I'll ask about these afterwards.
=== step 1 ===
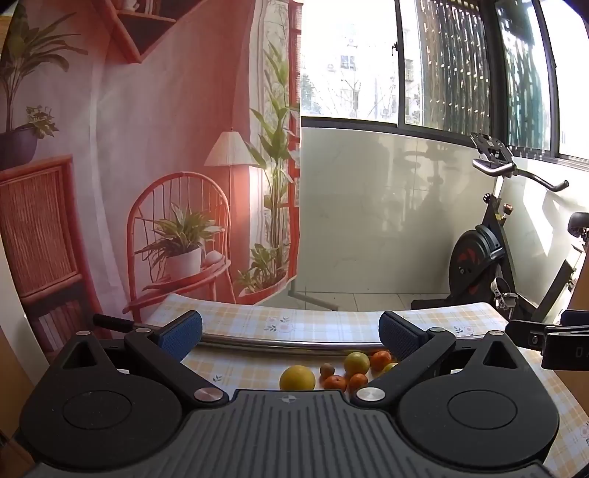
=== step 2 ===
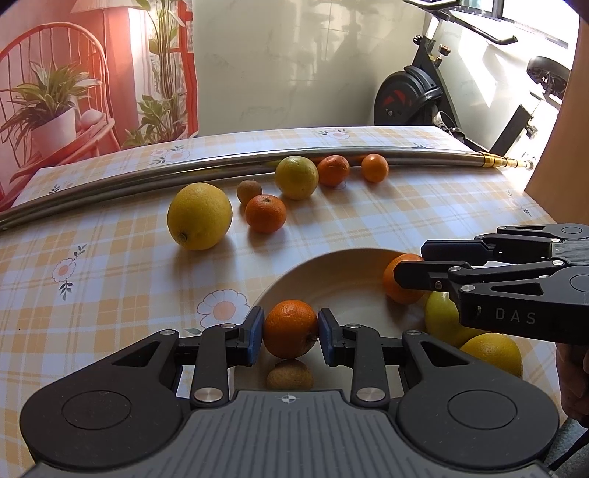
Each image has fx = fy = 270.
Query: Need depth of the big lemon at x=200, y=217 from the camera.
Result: 205 mm
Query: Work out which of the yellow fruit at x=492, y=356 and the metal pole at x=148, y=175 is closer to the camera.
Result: the yellow fruit
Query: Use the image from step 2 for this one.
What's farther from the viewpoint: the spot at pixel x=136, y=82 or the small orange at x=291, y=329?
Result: the spot at pixel x=136, y=82
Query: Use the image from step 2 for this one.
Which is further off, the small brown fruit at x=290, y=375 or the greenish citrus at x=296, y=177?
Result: the greenish citrus
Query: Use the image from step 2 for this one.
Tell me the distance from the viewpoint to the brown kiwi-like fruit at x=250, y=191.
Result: 272 mm
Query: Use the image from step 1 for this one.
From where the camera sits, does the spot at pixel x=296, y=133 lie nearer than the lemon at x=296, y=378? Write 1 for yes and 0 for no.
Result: 0
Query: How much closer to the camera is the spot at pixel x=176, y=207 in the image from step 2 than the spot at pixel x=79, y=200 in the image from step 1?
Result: 294 mm
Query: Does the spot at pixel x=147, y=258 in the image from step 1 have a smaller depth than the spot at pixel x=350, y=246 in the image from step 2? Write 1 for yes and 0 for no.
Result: 0
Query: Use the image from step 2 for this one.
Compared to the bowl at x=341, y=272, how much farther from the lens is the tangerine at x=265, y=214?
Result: 34 mm
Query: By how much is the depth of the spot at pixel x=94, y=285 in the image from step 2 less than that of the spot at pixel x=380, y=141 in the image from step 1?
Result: 1185 mm
